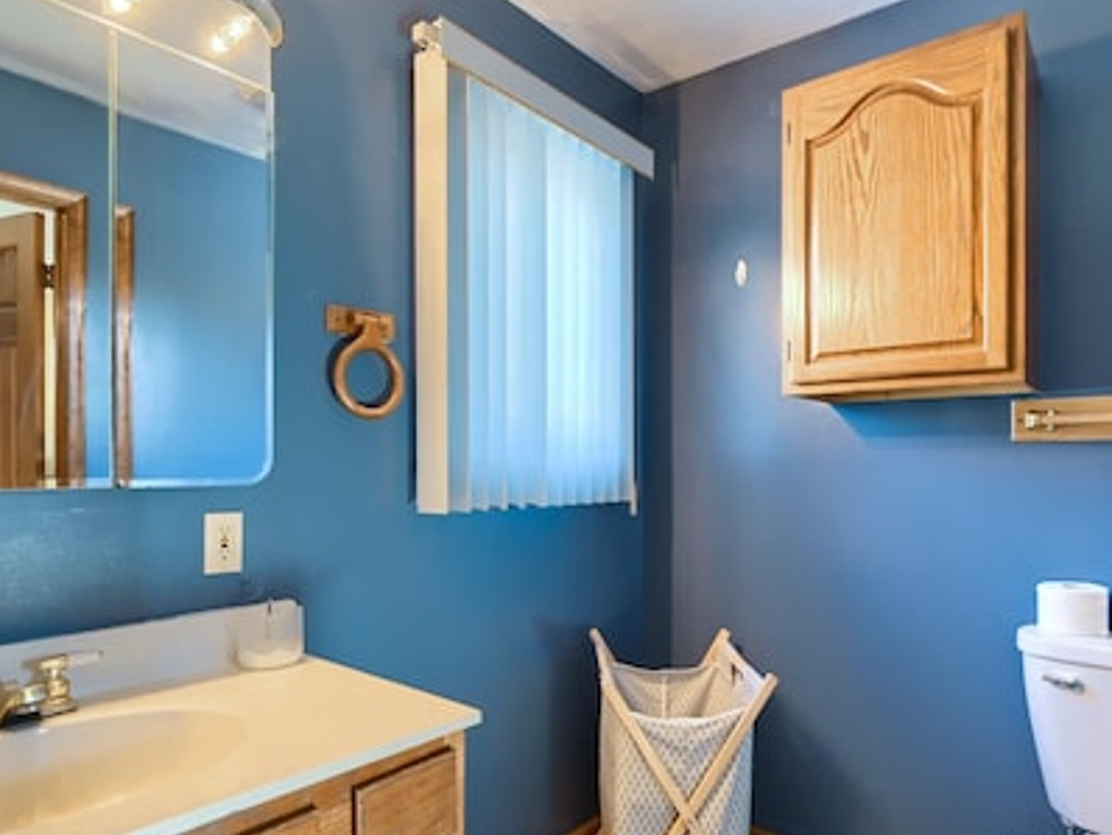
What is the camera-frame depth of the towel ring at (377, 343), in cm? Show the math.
Edge pixels: (363, 308), (369, 420)
True span across the line of sight ≈ 23.7 cm
Span in pixels = √((369 - 363)² + (420 - 308)²) = 112 px
Focal length ≈ 730 px
Distance from the camera = focal length × true span / span in pixels = 730 × 23.7 / 112 = 154.5 cm
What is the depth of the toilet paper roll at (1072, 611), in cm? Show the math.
Edge pixels: (1036, 608), (1110, 608)
True span across the line of sight ≈ 16.0 cm
Span in pixels = 1110 - 1036 = 74 px
Distance from the camera = focal length × true span / span in pixels = 730 × 16.0 / 74 = 157.8 cm
